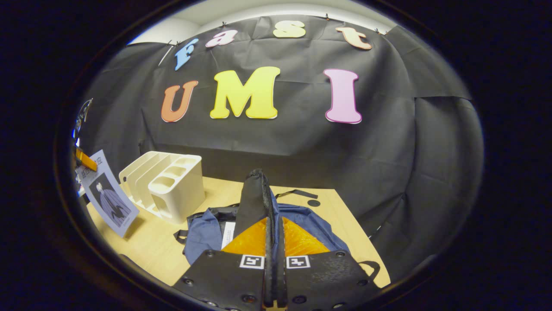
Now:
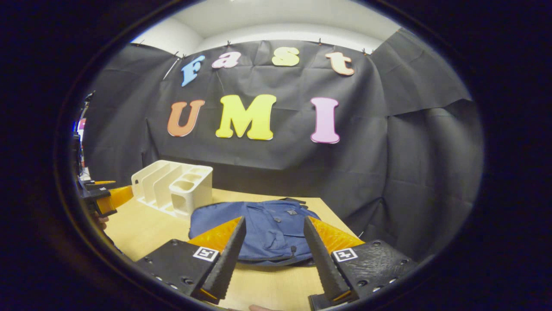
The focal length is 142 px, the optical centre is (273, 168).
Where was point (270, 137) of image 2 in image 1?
[273, 115]
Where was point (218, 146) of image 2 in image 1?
[213, 129]
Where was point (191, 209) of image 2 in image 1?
[174, 211]
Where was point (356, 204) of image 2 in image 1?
[376, 199]
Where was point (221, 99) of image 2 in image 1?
[215, 76]
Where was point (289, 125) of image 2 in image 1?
[297, 100]
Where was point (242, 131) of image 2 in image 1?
[240, 109]
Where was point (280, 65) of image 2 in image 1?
[283, 37]
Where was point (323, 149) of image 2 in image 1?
[340, 131]
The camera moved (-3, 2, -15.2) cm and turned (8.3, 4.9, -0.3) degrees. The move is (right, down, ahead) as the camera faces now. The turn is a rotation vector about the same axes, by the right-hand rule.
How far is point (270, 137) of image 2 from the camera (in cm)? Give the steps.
Same point in image 1: (273, 115)
Lens distortion: too large to triangulate
Depth by eye ≈ 77.4 cm
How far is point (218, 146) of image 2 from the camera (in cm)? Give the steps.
Same point in image 1: (213, 129)
Lens distortion: too large to triangulate
Depth by eye ≈ 81.2 cm
